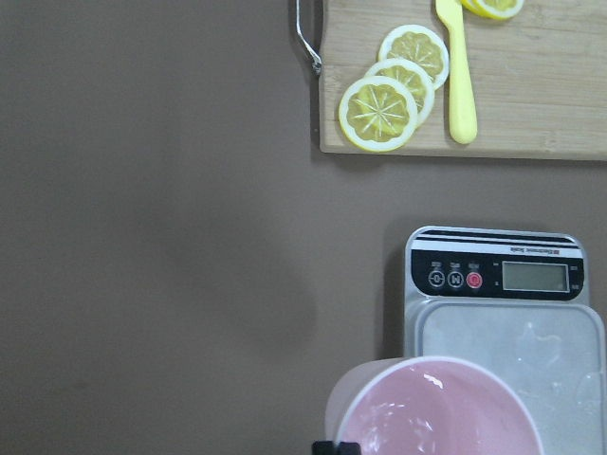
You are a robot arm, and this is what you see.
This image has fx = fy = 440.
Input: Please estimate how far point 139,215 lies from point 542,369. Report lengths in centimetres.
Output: 29.9 cm
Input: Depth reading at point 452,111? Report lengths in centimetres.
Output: 33.4 cm
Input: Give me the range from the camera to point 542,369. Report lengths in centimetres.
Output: 30.1 cm
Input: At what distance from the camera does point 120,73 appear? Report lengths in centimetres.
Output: 32.5 cm
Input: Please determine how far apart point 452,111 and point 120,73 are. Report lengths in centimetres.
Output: 24.9 cm
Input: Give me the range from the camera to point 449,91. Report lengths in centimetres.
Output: 34.2 cm
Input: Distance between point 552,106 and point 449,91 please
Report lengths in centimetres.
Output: 9.1 cm
